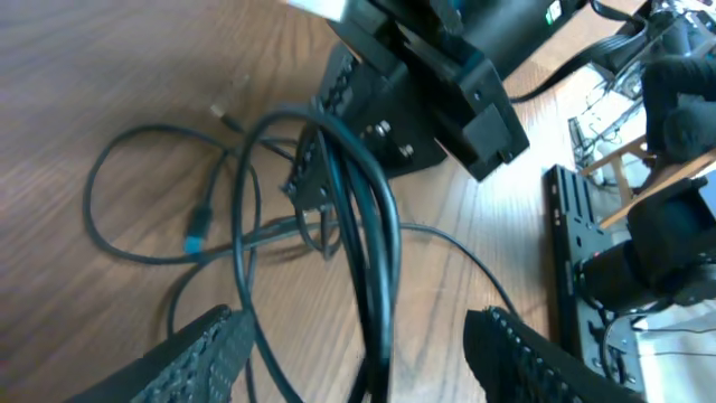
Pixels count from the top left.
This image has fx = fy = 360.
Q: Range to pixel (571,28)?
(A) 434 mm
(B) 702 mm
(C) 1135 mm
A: (B) 702 mm
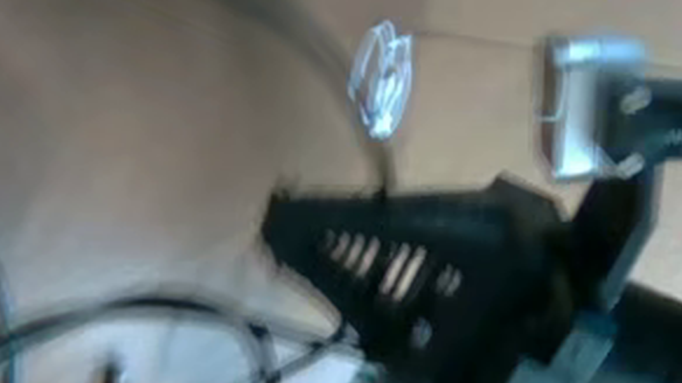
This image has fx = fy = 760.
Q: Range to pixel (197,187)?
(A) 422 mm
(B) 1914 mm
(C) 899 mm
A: (A) 422 mm
